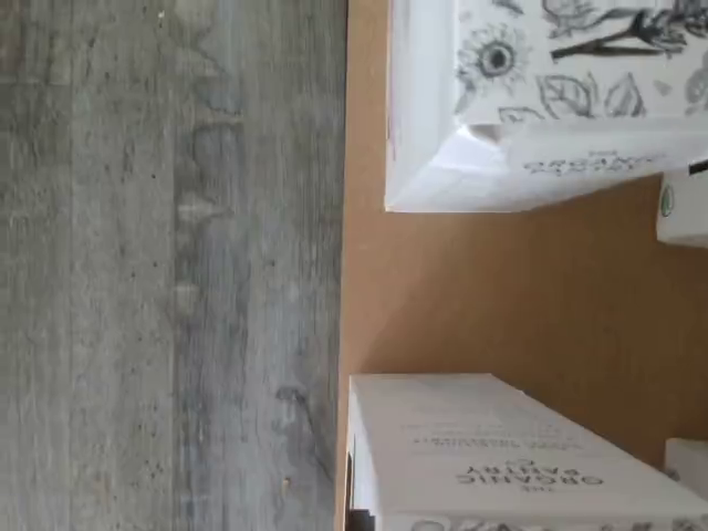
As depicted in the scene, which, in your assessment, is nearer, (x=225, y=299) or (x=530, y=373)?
(x=530, y=373)

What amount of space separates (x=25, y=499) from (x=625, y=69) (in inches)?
14.77

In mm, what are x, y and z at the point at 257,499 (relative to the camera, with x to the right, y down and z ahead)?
(-60, 125, 377)

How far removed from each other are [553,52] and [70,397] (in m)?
0.332

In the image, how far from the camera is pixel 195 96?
0.371m

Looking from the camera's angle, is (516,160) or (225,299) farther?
(225,299)

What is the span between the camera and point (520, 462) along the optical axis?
16.2 centimetres

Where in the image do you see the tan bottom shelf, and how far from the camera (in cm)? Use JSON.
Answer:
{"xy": [487, 298], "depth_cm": 31.0}

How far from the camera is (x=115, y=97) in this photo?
368mm

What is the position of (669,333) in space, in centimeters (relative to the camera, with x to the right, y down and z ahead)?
(14.1, 2.6, 31.0)

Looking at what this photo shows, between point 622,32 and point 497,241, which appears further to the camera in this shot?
point 497,241

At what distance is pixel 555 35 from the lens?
122mm

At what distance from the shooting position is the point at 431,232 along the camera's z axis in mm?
309

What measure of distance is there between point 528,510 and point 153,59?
32.6 centimetres

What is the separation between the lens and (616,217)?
1.014ft

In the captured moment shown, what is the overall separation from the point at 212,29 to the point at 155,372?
192mm

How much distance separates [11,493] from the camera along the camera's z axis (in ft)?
1.207

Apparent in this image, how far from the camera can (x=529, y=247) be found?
1.017 feet
